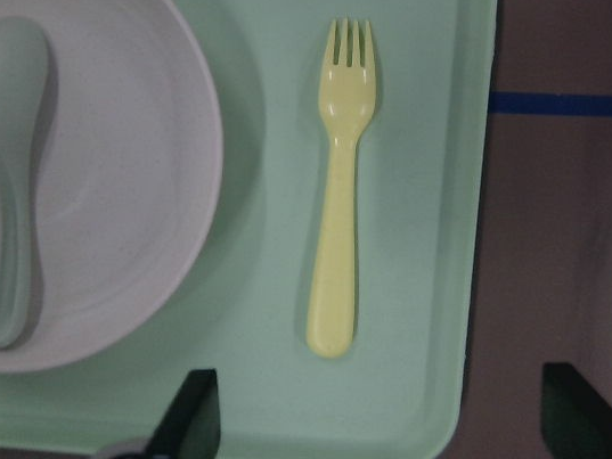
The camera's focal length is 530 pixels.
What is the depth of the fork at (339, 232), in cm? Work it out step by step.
Physical span ~ 15.4 cm
Edge pixels: (333, 357), (351, 28)
Span in pixels = sqrt((351 - 333)**2 + (357 - 28)**2) = 329 px
Depth = focal length * physical span / span in pixels = 530 * 15.4 / 329 = 24.8 cm
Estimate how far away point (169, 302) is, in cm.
25.4
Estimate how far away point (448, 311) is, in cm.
24.9
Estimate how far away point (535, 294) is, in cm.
25.2
